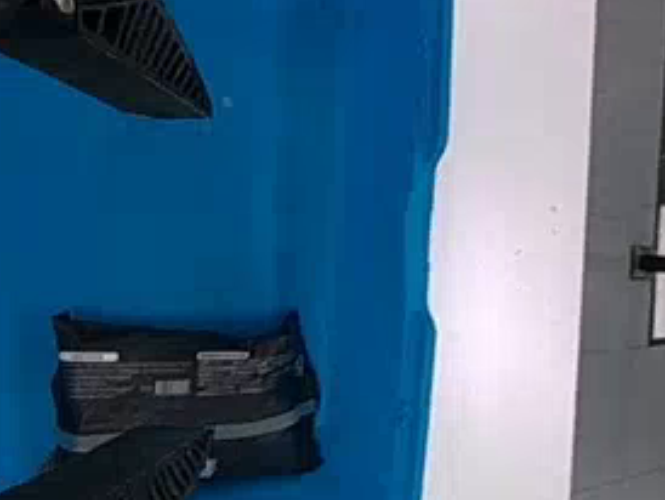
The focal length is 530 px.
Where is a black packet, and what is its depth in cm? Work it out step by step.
Pixel: (141, 375)
Edges: (54, 395), (319, 395)
Span in the image = 319 − 54 = 265 px
Physical span ≈ 12.6 cm
Distance from the camera = focal length × physical span / span in the image = 530 × 12.6 / 265 = 25.2 cm
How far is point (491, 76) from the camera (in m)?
0.36
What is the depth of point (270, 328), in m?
0.29
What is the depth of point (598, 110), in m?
1.44
